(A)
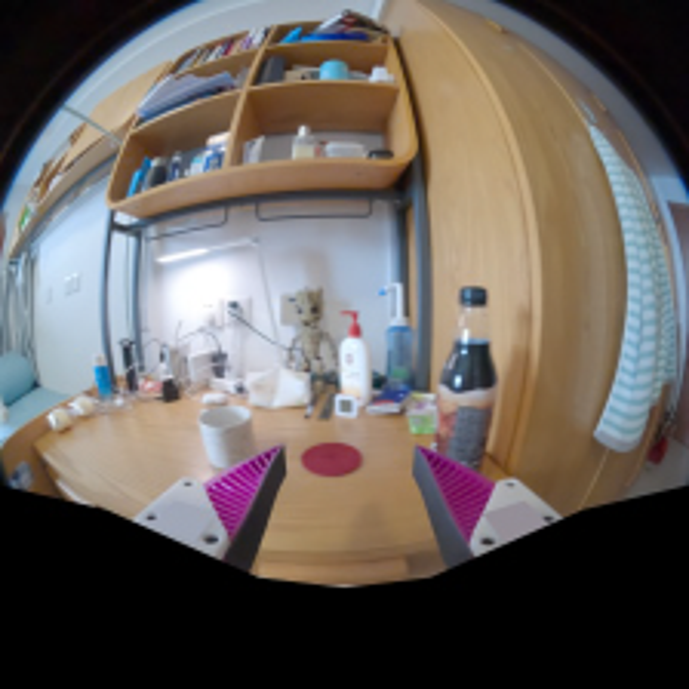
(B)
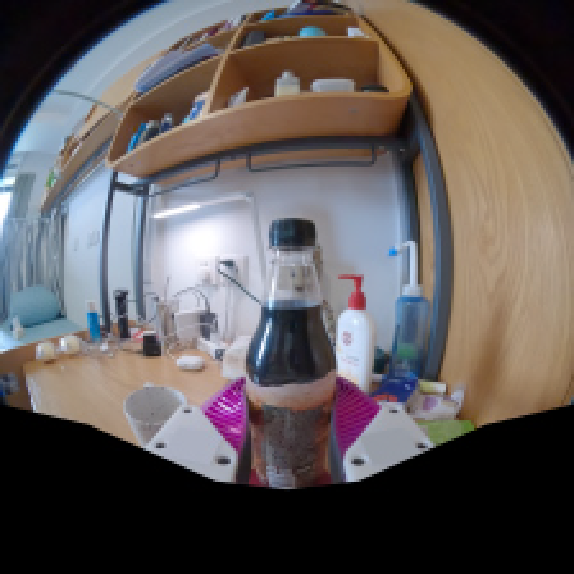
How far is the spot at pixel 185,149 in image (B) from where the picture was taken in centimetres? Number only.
45.3
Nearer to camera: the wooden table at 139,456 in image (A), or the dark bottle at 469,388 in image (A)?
dark bottle
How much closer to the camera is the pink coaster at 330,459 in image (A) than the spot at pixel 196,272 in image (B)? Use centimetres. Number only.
30.1
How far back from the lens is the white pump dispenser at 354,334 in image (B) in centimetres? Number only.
32.6
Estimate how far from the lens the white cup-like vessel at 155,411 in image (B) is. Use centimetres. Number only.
21.2
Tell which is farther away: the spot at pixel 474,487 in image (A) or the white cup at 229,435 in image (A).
white cup at 229,435 in image (A)
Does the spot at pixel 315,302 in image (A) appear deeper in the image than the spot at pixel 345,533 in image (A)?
yes
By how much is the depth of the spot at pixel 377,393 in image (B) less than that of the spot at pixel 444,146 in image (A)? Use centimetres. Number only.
9.8
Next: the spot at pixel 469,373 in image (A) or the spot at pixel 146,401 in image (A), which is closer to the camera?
spot at pixel 469,373 in image (A)
